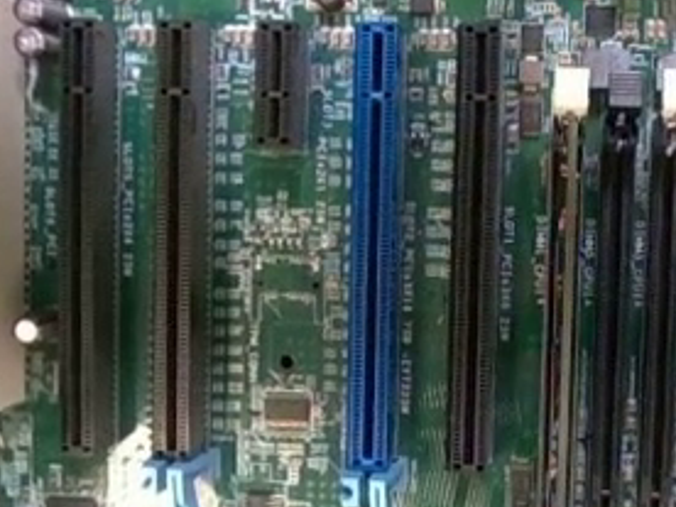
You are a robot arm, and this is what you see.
Q: Estimate the camera's range to the blue connector near <371, 251>.
A: 19.5 centimetres
Q: What depth does the camera see pixel <625, 165> at?
A: 18.7 centimetres
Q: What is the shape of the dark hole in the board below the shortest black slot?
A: The hole is round.
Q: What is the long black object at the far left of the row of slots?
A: It is an expansion card slot on a circuit board.
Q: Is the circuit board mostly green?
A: Yes, it is.
Q: From the camera, how far is pixel <603, 1>?
A: 19.1 centimetres
Q: How far is the spot near <564, 375> from the blue connector near <371, 251>?
A: 4.7 centimetres
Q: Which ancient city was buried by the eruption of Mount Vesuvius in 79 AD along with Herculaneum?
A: Pompeii
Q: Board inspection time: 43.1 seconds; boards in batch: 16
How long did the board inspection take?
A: 43.1 seconds
